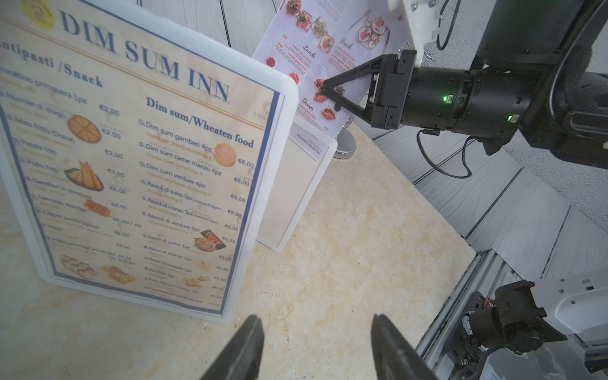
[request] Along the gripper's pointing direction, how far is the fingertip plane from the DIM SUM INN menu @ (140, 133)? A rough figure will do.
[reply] Approximately 11 centimetres.
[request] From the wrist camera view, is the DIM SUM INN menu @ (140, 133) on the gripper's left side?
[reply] Yes
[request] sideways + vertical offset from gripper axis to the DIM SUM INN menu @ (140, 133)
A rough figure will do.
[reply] Left: 14 centimetres, then up: 6 centimetres.
